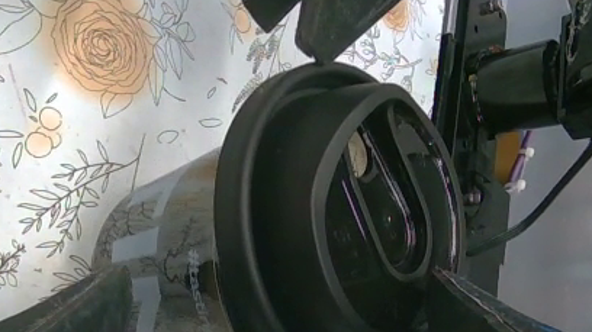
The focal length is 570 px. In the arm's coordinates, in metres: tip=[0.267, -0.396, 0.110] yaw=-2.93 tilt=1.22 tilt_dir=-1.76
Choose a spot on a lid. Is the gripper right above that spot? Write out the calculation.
Lid: pixel (338, 218)
Spot straight below the gripper: (278, 281)
Gap right in the picture ≈ -0.004 m
Gap up in the picture ≈ 0.013 m
Picture right, in the arm's axes = (cos(yaw), sin(yaw)) = (cos(-2.93), sin(-2.93)) = (-0.978, -0.210)
Picture up, in the arm's axes = (-sin(yaw), cos(yaw)) = (0.210, -0.978)
Move = gap right × picture right + gap up × picture up = -0.004 × (-0.978, -0.210) + 0.013 × (0.210, -0.978) = (0.007, -0.012) m
Goal = tip + move = (0.267, -0.396) + (0.007, -0.012) = (0.274, -0.408) m
Distance to move = √(0.007² + (-0.012)²) = 0.014 m
Lined up (within 0.02 m)? 0.014 < 0.02, so yes
